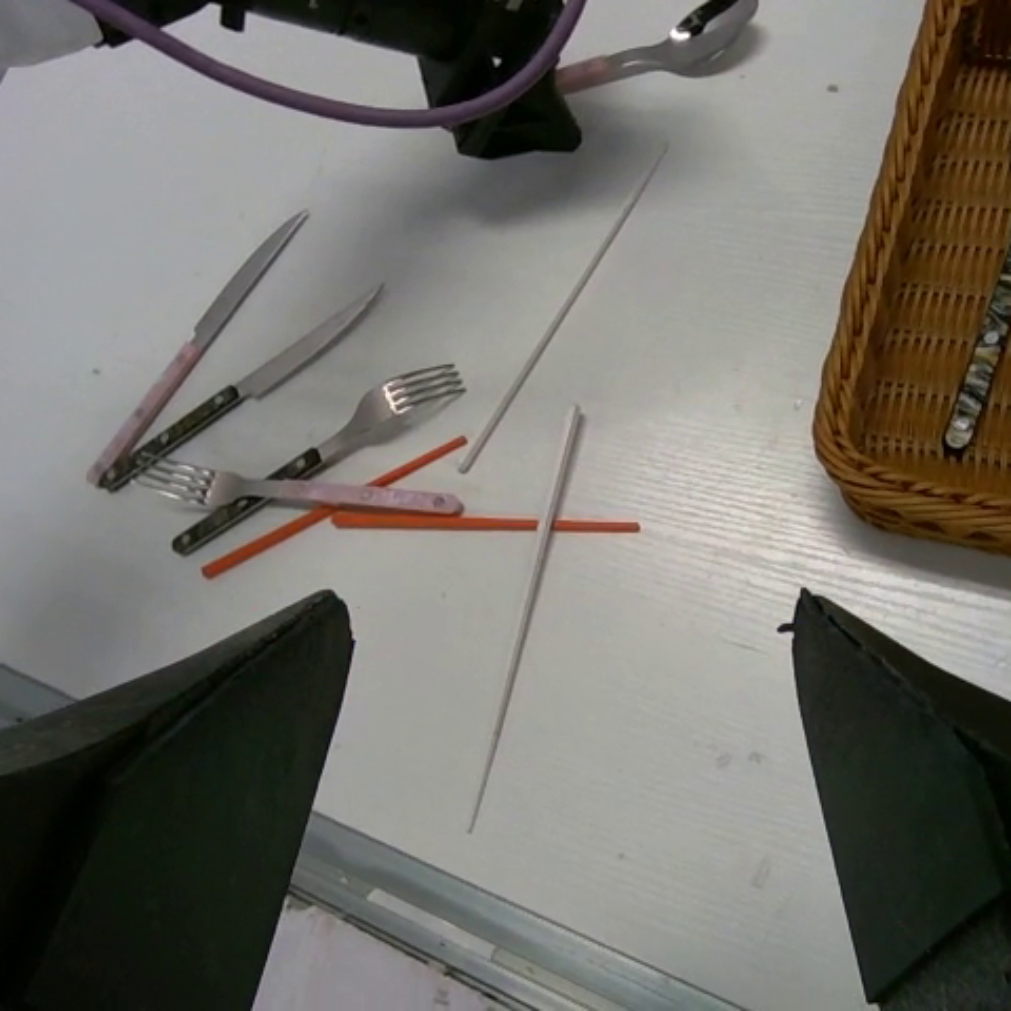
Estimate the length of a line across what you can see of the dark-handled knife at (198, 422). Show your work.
Physical size ≈ 21.7 cm
Edge pixels: (101, 488), (367, 309)
Apparent size = √((367 - 101)² + (488 - 309)²) = 321 px
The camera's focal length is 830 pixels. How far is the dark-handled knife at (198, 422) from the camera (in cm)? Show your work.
Depth = focal length · physical size / apparent size = 830 · 21.7 / 321 = 56.1 cm
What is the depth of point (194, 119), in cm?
62.1
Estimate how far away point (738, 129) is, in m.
0.487
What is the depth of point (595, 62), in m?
0.521
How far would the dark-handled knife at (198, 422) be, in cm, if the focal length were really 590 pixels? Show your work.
Depth = focal length · physical size / apparent size = 590 · 21.7 / 321 = 39.9 cm
